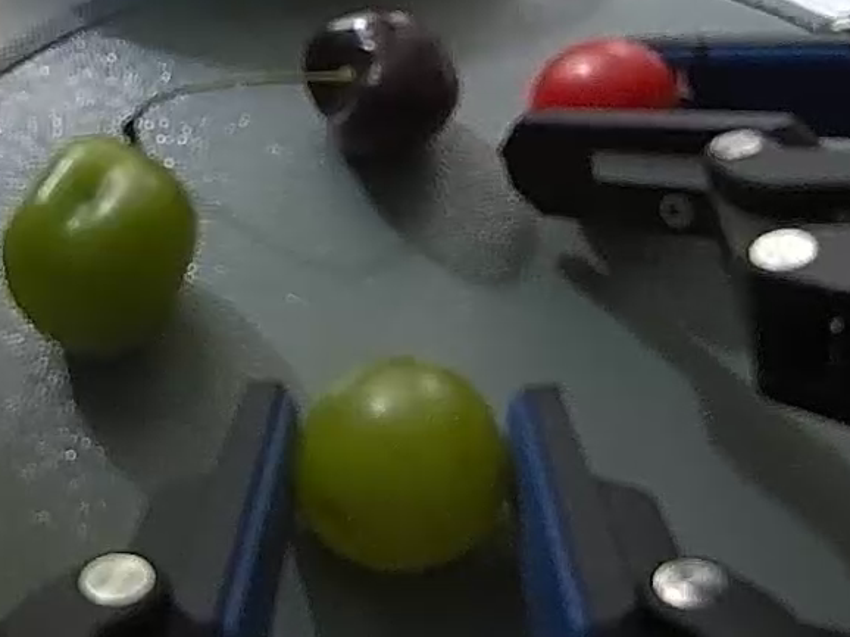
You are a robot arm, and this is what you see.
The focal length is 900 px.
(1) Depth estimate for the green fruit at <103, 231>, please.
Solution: about 4.9 in
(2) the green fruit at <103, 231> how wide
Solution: about 1.1 in
